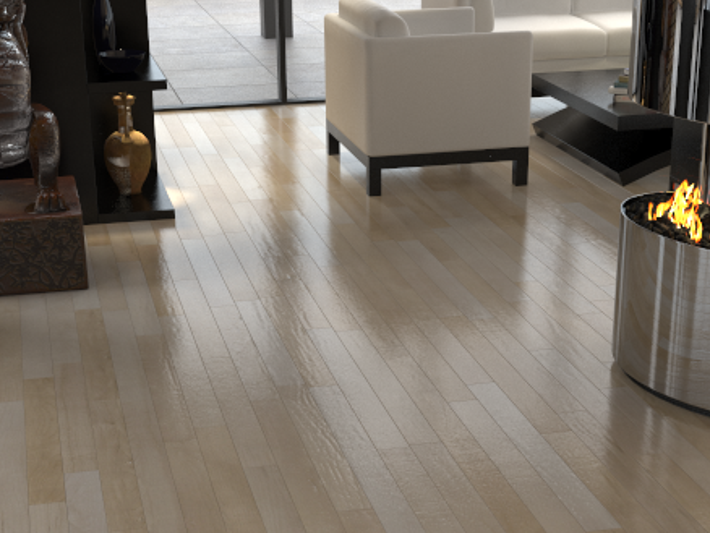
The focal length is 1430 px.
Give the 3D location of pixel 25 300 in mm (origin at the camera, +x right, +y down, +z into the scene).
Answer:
(-1276, 134, 5541)

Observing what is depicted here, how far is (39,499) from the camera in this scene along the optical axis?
3876mm

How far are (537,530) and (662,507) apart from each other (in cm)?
37

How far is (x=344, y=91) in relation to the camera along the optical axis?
7.34 metres

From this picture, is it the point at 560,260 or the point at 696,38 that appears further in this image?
the point at 560,260

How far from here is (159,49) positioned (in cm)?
906

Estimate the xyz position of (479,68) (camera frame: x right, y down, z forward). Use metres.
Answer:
(0.59, -0.93, 6.95)

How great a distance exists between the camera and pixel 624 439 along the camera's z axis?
13.8 feet

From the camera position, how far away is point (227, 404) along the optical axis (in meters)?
4.52

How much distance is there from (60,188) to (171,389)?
1.63 metres

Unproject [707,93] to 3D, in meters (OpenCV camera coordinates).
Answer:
(1.00, -0.49, 4.13)

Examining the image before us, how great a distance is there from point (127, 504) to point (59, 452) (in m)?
0.43

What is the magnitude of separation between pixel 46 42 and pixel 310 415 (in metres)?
2.66

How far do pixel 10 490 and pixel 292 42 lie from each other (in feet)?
18.7

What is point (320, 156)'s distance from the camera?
7.86 m

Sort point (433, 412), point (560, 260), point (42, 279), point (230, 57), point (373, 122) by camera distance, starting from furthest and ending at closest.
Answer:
point (230, 57) > point (373, 122) > point (560, 260) > point (42, 279) > point (433, 412)

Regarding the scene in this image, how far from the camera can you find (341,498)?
386 cm

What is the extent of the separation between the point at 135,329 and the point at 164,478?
1.29 m

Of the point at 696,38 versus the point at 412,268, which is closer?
the point at 696,38

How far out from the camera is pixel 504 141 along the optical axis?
709 cm

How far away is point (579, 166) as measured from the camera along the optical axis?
756 cm

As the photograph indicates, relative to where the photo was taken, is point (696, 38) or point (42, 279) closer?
point (696, 38)

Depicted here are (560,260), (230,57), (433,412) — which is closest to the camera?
(433,412)
